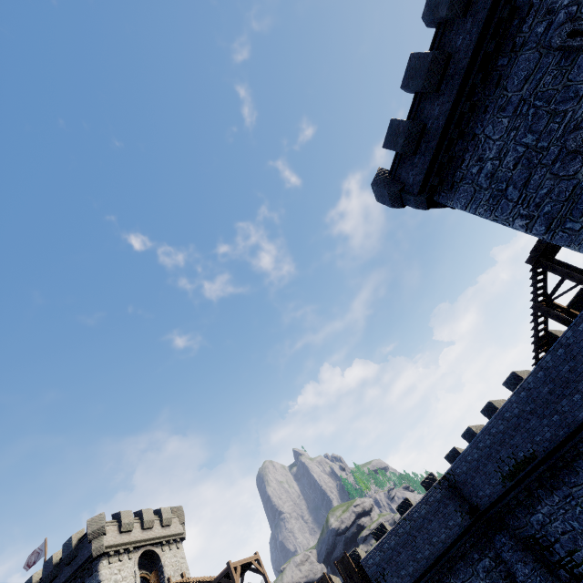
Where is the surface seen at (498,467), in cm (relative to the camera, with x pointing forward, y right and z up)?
(1673, 1190, -1012)

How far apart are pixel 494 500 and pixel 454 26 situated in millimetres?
24338

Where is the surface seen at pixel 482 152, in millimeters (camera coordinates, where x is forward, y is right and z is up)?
(12242, 8015, 5834)

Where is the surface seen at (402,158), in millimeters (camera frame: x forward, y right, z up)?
(14789, 5615, 6724)

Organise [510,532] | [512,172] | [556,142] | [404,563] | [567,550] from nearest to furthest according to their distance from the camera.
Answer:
[556,142]
[512,172]
[567,550]
[510,532]
[404,563]

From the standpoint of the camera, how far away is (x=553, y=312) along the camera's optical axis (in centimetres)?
1436

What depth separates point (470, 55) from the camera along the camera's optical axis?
11570 millimetres

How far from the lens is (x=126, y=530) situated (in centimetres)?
2852

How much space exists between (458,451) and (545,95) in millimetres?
24060

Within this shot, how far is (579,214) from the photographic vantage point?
10.1 m

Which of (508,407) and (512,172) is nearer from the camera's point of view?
(512,172)

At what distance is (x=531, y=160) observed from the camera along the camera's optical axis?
11.0m

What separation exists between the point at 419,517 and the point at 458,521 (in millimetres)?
2332

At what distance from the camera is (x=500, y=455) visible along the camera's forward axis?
1655 cm

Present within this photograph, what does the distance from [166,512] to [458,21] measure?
46796 millimetres

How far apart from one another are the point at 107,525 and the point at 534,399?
120 feet

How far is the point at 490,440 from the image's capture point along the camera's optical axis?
16.9m

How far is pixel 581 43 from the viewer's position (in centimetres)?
936

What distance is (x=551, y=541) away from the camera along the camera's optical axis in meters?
15.5

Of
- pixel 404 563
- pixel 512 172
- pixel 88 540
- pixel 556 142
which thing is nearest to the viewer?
pixel 556 142

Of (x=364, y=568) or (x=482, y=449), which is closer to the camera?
(x=482, y=449)

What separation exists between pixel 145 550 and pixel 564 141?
43918mm

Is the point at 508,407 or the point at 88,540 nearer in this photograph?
the point at 508,407
